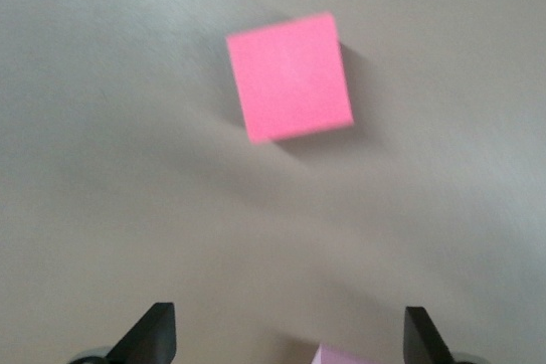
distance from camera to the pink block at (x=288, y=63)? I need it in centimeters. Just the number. 21.1
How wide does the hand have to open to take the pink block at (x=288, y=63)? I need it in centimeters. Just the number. 5.8
